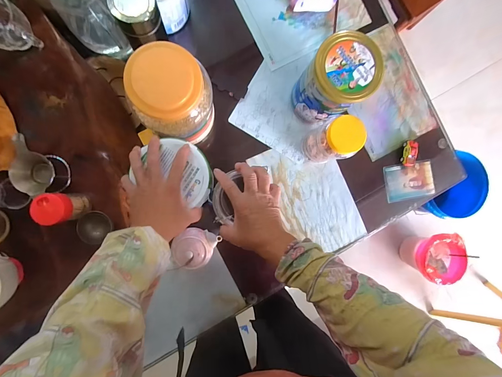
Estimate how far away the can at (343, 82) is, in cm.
55.6
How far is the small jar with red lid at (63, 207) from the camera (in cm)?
46.3
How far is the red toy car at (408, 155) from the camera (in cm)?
66.2
